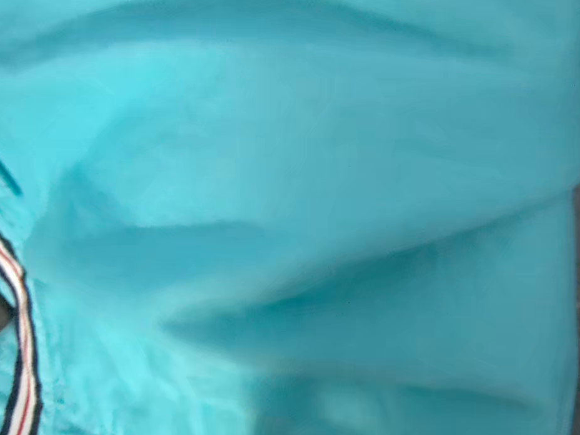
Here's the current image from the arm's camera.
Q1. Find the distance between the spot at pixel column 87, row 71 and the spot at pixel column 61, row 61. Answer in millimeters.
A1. about 6 mm

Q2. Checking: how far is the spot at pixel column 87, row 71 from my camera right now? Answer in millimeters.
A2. about 90 mm

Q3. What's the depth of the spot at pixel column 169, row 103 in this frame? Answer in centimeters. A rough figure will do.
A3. about 8 cm

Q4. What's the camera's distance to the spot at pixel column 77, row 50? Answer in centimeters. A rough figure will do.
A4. about 9 cm

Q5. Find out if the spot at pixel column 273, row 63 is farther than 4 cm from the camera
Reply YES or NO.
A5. YES

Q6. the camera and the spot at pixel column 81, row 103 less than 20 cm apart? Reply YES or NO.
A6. YES

